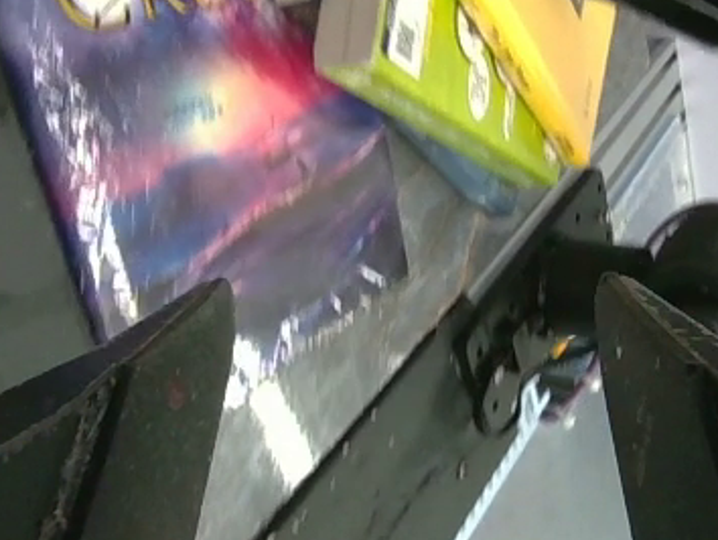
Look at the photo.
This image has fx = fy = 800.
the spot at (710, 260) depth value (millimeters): 402
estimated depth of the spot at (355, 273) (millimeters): 336
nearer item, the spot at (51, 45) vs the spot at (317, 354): spot at (51, 45)
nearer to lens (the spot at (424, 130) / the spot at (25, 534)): spot at (25, 534)
